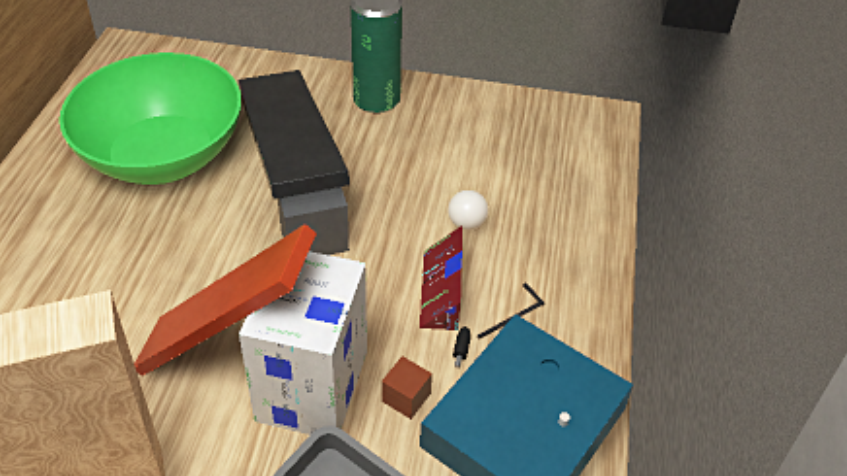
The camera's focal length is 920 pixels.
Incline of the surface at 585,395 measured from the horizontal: 0 deg
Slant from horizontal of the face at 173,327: 48 deg
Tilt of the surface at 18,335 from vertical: 90 deg
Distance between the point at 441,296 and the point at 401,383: 10 centimetres
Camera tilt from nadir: 42 deg
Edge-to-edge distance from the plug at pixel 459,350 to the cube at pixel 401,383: 3 centimetres
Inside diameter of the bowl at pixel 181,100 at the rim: 17 centimetres
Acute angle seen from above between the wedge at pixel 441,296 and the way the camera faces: 1 deg
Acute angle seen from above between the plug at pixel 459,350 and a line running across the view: 78 deg
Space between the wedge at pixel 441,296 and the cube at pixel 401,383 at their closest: 5 centimetres
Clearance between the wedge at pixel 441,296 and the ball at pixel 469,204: 2 centimetres
